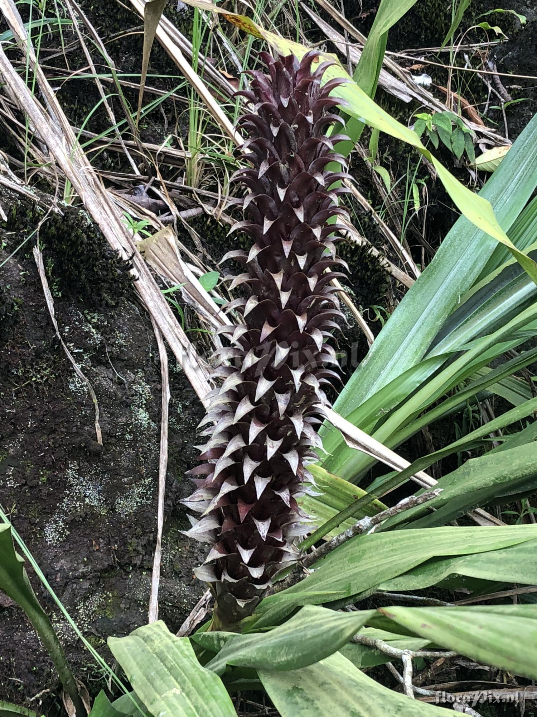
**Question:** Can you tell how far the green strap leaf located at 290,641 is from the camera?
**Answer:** 0.532 metres

